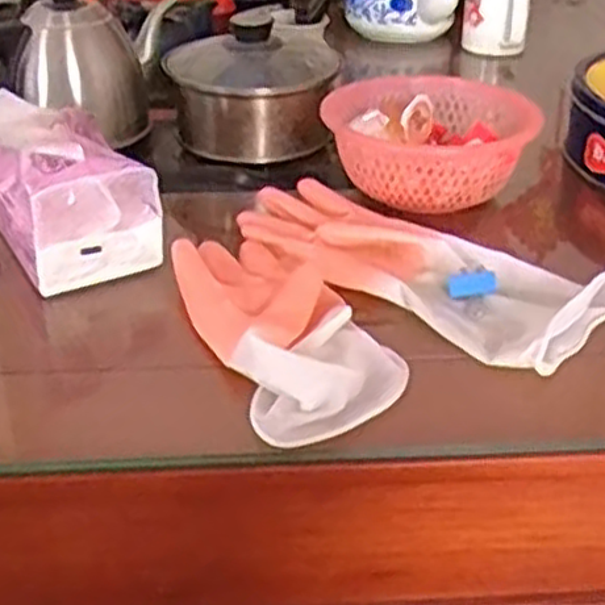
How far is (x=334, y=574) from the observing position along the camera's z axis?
1.873 feet

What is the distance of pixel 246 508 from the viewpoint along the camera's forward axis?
527mm

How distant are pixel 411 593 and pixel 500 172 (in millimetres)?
334

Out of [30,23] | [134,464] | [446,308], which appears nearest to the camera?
[134,464]

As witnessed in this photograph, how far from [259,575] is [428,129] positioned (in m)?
0.430

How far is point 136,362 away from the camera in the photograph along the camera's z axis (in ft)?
2.330

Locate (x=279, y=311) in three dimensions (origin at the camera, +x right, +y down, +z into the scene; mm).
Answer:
(-15, 5, 572)

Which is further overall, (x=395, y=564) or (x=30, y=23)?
(x=30, y=23)

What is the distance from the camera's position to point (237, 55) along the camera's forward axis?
83.4 cm

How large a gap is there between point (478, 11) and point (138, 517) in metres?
0.816

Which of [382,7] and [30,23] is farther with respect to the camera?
[382,7]

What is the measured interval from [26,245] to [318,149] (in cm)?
33.0

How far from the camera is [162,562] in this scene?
21.98 inches

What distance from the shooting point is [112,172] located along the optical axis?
61.9 cm

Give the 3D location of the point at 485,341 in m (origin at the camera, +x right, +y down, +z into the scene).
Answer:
(0.118, 0.025, 0.580)

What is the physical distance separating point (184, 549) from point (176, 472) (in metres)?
0.076

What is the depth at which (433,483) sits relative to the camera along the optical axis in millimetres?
523

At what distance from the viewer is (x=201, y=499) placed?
1.698 ft

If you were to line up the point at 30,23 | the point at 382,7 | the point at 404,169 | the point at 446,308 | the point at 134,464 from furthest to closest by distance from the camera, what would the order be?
the point at 382,7 > the point at 30,23 > the point at 404,169 > the point at 446,308 > the point at 134,464

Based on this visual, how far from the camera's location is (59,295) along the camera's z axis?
64.0cm

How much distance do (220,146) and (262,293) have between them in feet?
0.916

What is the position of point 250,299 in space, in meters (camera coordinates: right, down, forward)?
(-0.034, -0.002, 0.590)

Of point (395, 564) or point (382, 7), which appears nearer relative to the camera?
point (395, 564)
